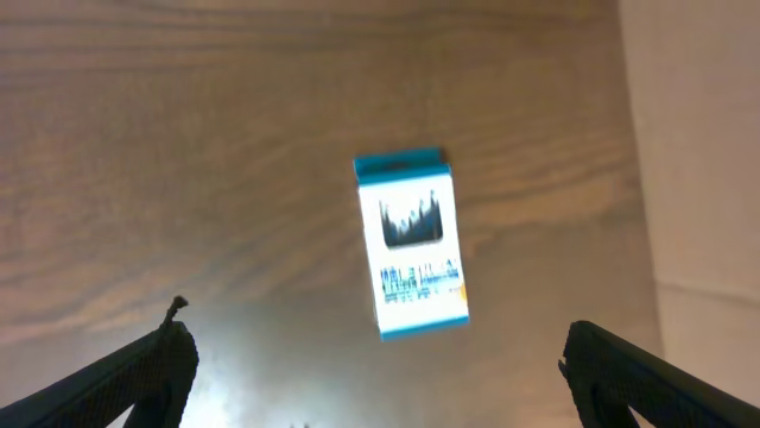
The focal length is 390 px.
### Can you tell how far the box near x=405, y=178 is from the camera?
The box near x=405, y=178 sits about 31 centimetres away.

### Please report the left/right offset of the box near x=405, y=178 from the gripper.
About 2 centimetres right.

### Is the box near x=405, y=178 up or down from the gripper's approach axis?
Shift down.

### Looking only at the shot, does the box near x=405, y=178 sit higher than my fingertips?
Yes.

